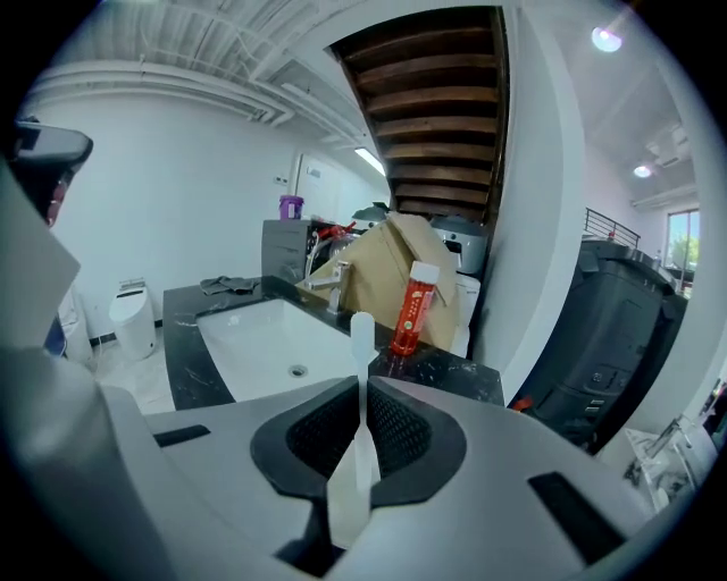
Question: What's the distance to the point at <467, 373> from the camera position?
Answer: Around 33.1 cm

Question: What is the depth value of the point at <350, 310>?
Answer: Around 56.5 cm

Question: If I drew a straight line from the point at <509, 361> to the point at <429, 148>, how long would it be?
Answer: Around 191.8 cm

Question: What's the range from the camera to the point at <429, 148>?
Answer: Around 136.6 cm

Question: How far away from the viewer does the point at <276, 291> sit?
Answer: Around 63.2 cm

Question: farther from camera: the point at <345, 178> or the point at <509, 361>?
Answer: The point at <345, 178>

